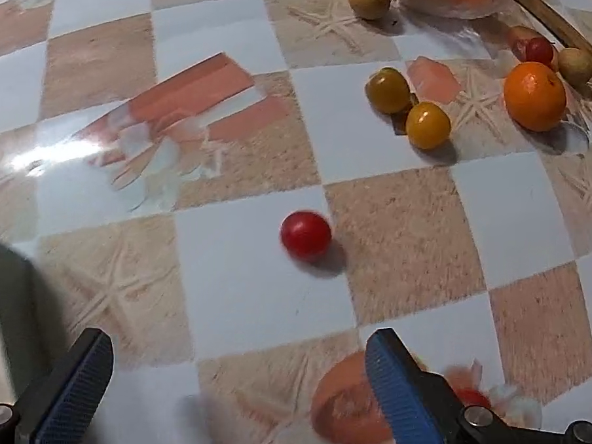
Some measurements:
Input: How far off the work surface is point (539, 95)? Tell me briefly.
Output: It's 26 mm up.
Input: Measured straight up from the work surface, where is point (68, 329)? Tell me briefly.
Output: Its height is 0 mm.
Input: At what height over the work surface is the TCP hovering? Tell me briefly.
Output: The drop is 25 mm.
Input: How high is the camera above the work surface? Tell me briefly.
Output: It's 160 mm up.
